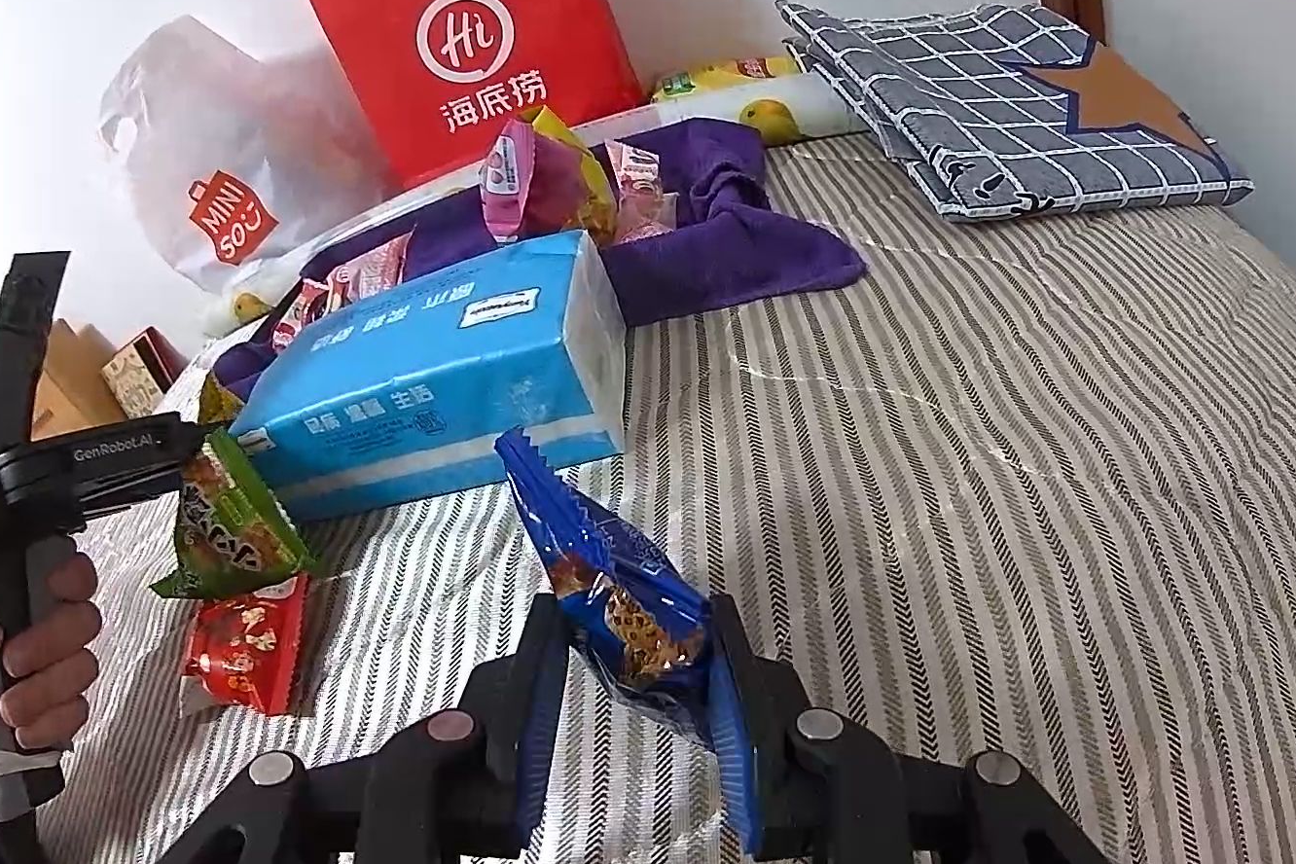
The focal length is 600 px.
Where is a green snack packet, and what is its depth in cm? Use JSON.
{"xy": [238, 541], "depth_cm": 19.6}
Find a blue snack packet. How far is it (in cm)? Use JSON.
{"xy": [643, 633], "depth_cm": 10.9}
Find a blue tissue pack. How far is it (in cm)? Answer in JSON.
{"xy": [389, 401], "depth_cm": 19.0}
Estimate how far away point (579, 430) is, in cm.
19.9
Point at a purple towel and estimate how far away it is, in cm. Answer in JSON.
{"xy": [730, 251], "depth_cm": 24.4}
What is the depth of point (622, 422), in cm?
21.8
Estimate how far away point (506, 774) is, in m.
0.072
